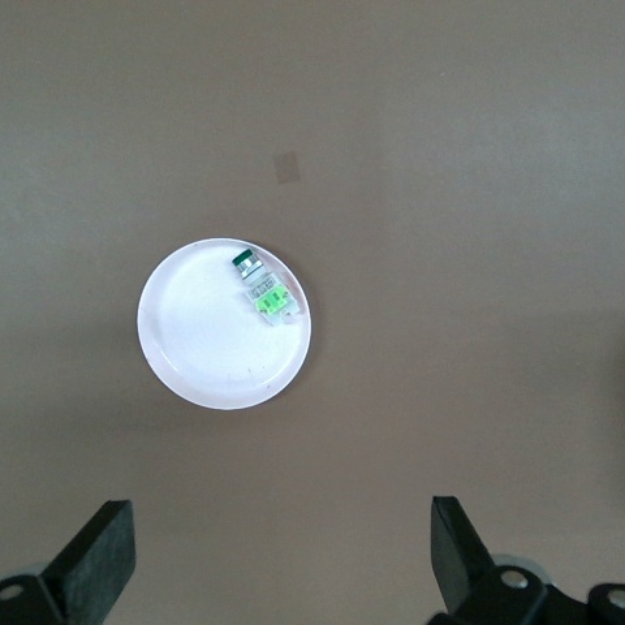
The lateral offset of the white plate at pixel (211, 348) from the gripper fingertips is 10.8cm left.
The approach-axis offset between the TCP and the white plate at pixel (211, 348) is 39.6cm.
